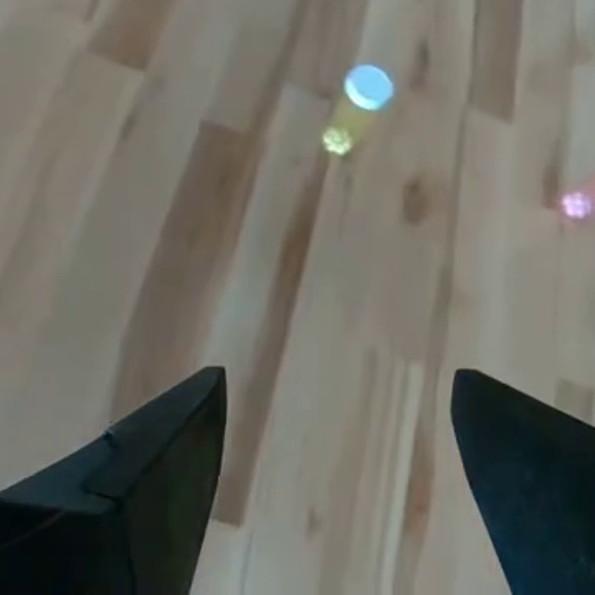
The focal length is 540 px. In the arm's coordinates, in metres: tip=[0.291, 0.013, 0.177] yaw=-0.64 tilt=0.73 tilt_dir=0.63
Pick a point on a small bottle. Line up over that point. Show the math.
Small bottle: at (369, 85)
Spot straight below the gripper: (231, 456)
Offset right in the picture ≈ 0.064 m
Offset up in the picture ≈ 0.204 m
Picture right, in the arm's axes = (cos(yaw), sin(yaw)) = (cos(-0.64), sin(-0.64)) = (0.802, -0.597)
Picture up, in the arm's axes = (-sin(yaw), cos(yaw)) = (0.597, 0.802)
Move = offset right × picture right + offset up × picture up = 0.064 × (0.802, -0.597) + 0.204 × (0.597, 0.802) = (0.173, 0.125) m
Target = tip + move = (0.291, 0.013) + (0.173, 0.125) = (0.464, 0.138) m
Length of the move = √(0.173² + 0.125²) = 0.213 m
Lined up already (within 0.02 m)? 0.213 ≥ 0.02, so no
